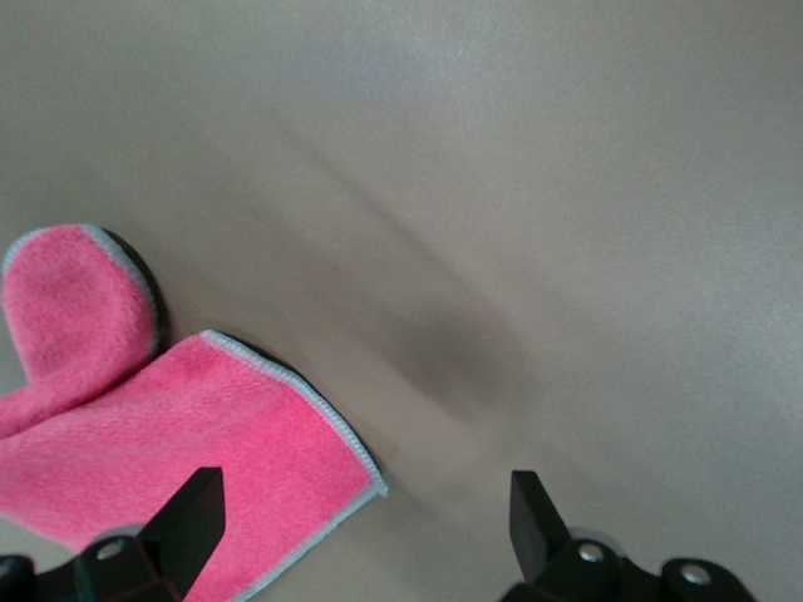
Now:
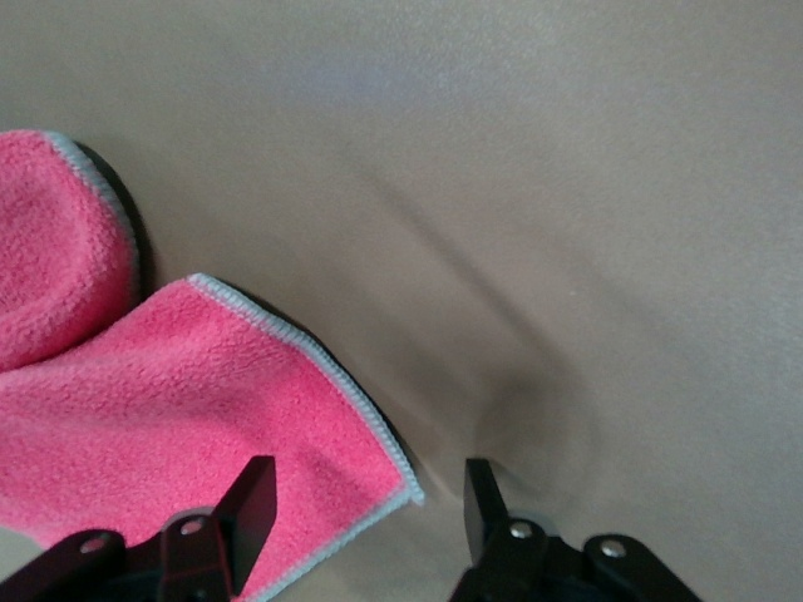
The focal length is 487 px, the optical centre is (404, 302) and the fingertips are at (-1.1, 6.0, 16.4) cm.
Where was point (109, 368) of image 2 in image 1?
[145, 407]
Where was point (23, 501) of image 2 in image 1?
[71, 515]
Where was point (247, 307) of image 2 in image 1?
[249, 356]
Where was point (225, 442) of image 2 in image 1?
[231, 459]
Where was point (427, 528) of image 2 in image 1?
[391, 515]
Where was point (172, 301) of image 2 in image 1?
[189, 353]
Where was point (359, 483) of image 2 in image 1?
[338, 483]
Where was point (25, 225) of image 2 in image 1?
[66, 297]
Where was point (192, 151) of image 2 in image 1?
[201, 238]
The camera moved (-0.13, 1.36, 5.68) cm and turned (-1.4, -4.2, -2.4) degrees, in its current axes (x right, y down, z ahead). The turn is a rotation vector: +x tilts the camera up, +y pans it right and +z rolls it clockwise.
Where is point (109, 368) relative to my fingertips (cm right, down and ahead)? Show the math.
Match in image 1: (145, 407)
Lens distortion: small
Corrected for the turn = (145, 407) rotated by (1.4, 4.2, 2.4) degrees = (187, 381)
Shift in x = 187 - 109 = 78 px
Pixels from centre = 187 - 404 = -217 px
Depth = (focal length · move right - pixels from centre · move ahead) / shift = (487 · (-0.13) - (-217) · 5.68) / 78 = (-63.31 - (-1232.56)) / 78 = 1169.25 / 78 = 15.0 cm
Right of the camera = (x - centre x) · depth / focal length = (109 - 404) · 15.0 / 487 = -9.1 cm
Down from the camera = (y - centre y) · depth / focal length = (368 - 302) · 15.0 / 487 = 2.0 cm
Offset = (right, down, depth) - fingertips = (-9.1, 2.0, 15.0) - (-1.1, 6.0, 16.4) = (-8.0, -4.0, -1.4) cm
Would closing now pinch that exact spot? no
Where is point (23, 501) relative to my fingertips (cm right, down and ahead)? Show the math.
Match in image 1: (71, 515)
Lens distortion: small
Corrected for the turn = (71, 515) rotated by (1.4, 4.2, 2.4) degrees = (116, 479)
Shift in x = 116 - 23 = 93 px
Pixels from centre = 116 - 404 = -288 px
Depth = (focal length · move right - pixels from centre · move ahead) / shift = (487 · (-0.13) - (-288) · 5.68) / 93 = (-63.31 - (-1635.84)) / 93 = 1572.53 / 93 = 16.9 cm
Right of the camera ≈ -13.4 cm
Down from the camera ≈ 7.0 cm
Offset = (right, down, depth) - fingertips = (-13.4, 7.0, 16.9) - (-1.1, 6.0, 16.4) = (-12.3, 1.0, 0.5) cm
Would closing now pinch that exact spot? no
